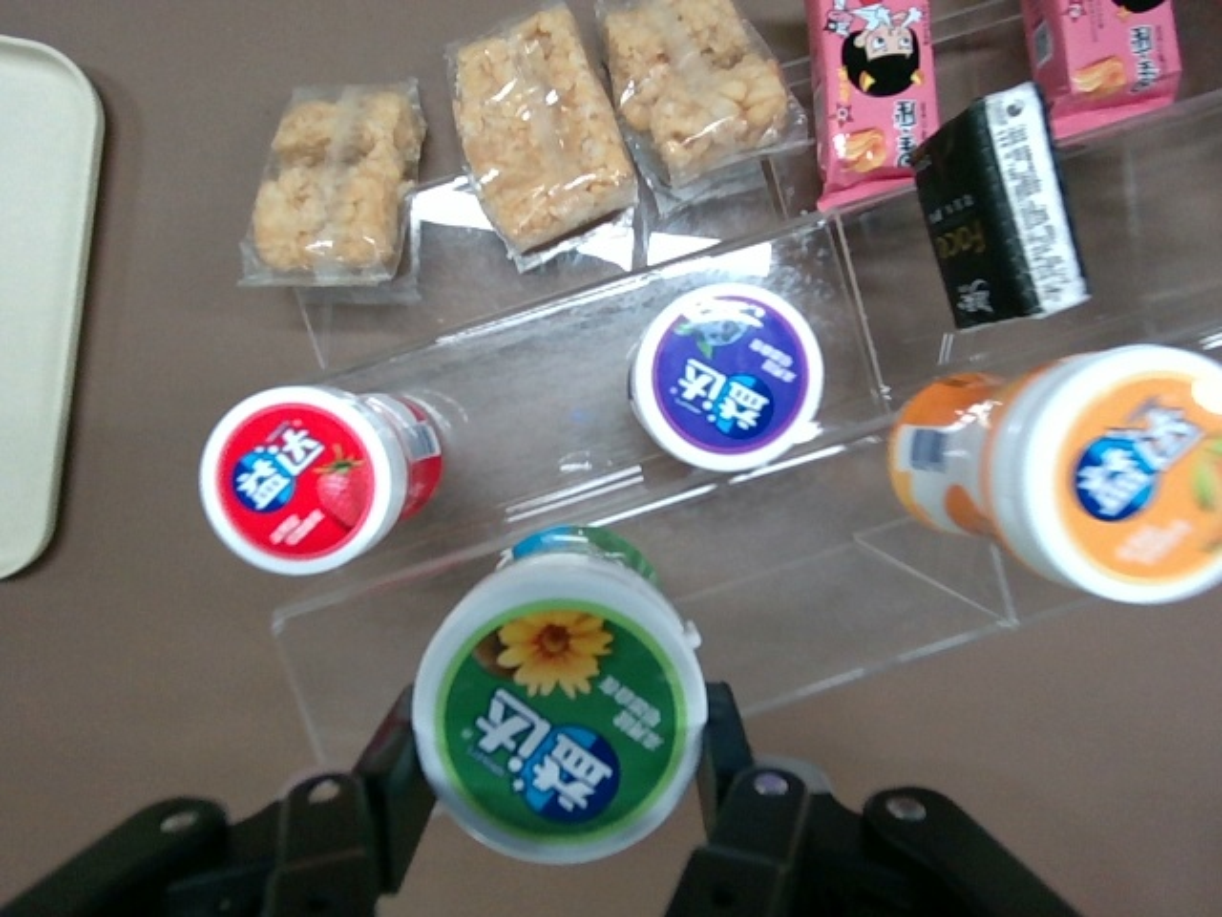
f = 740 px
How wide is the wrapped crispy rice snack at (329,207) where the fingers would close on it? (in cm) 6.3 cm
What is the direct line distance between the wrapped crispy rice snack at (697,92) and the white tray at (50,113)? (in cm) 32.0 cm
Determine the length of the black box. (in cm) 7.1 cm
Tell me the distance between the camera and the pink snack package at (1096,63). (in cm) 31.2 cm
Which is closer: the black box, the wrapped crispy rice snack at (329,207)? the black box
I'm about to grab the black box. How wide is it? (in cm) 4.9 cm
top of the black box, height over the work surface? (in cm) 14.4 cm
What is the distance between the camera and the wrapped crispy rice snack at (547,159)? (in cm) 33.0 cm
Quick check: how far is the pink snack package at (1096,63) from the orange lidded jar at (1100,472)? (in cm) 25.7 cm
